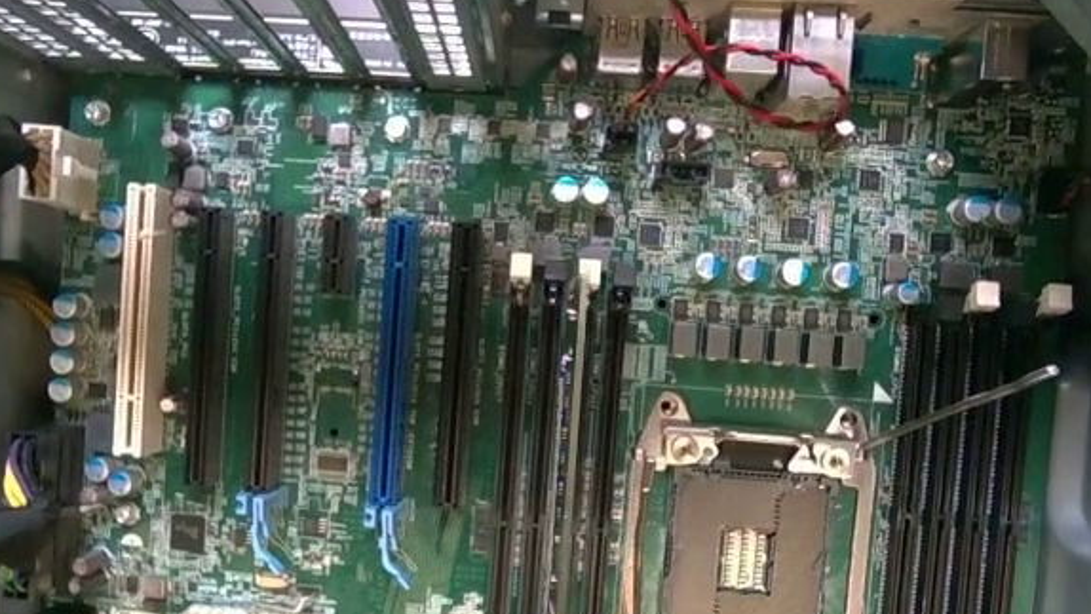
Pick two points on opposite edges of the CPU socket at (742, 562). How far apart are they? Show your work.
Real size ≈ 7.8 cm
Endpoints: (623, 552), (867, 573)
Size in pixels = √((867 − 623)² + (573 − 552)²) = 245 px
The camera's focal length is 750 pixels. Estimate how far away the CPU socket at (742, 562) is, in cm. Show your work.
Depth = focal length × real size ÷ size in pixels = 750 × 7.8 ÷ 245 = 23.9 cm
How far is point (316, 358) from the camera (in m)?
0.25
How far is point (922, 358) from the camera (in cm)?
23.1
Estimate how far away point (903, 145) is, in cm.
23.3
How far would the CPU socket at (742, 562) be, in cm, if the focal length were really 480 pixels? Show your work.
Depth = focal length × real size ÷ size in pixels = 480 × 7.8 ÷ 245 = 15.3 cm
